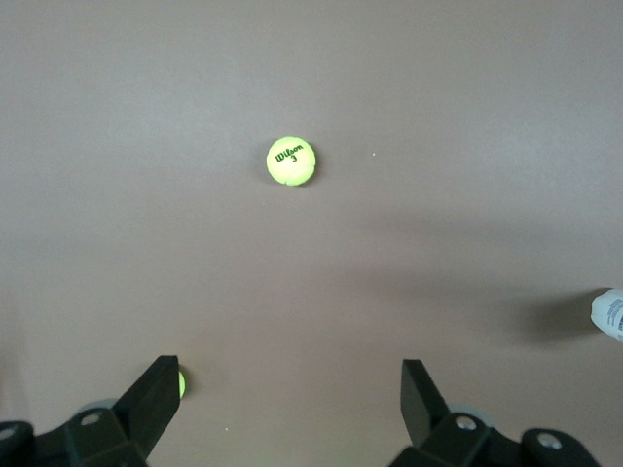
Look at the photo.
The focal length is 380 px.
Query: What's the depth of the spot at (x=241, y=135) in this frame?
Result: I'd say 22.4 in.
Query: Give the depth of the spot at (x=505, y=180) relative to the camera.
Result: Roughly 22.4 in.
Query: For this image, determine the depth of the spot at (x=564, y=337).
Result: The camera is 24.1 in from the spot at (x=564, y=337).
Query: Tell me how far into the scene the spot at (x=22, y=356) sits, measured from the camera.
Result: Estimated at 25.4 in.
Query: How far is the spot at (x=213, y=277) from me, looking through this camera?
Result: I'd estimate 24.0 in.
